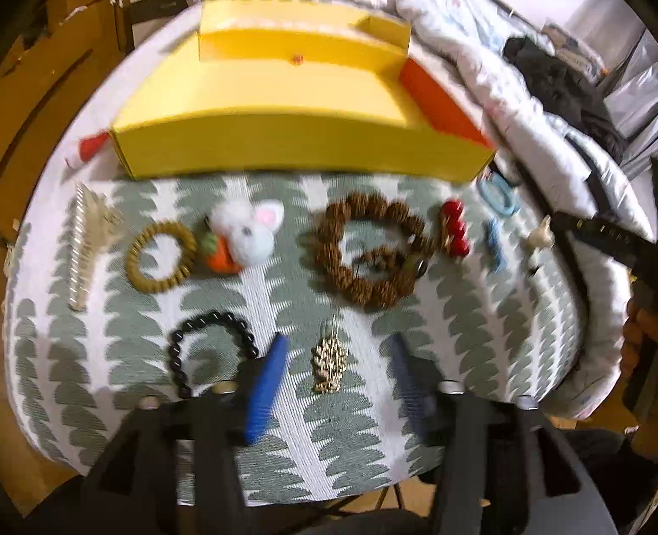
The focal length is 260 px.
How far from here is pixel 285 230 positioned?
7.67 inches

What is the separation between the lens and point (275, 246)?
18.9cm

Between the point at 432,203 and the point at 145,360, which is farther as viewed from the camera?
the point at 432,203

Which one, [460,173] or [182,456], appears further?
[460,173]

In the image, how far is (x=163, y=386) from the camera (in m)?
0.128

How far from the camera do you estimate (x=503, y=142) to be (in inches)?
14.22

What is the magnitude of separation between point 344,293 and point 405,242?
7.2 cm

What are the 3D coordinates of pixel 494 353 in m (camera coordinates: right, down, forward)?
(0.149, 0.077, 0.194)

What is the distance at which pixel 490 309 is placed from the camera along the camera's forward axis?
208 mm

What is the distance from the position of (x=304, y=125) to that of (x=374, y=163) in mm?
70

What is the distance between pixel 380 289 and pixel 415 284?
3.6cm

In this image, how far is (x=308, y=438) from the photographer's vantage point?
143 millimetres

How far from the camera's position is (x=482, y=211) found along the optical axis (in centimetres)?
24.5

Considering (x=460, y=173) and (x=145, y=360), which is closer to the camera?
(x=145, y=360)

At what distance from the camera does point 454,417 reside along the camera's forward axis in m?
0.061

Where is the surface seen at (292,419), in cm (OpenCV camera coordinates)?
(-2.3, 9.6, 14.5)

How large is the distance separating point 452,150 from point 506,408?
204 mm

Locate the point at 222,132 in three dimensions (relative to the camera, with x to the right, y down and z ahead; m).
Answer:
(-0.074, -0.094, 0.156)

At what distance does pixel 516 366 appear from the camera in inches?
7.72

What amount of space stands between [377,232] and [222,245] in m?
0.121

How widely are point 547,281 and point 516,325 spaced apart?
0.339 feet

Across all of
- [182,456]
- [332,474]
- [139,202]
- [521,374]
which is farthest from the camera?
[521,374]

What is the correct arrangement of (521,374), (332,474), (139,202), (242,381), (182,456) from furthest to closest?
1. (521,374)
2. (139,202)
3. (332,474)
4. (182,456)
5. (242,381)
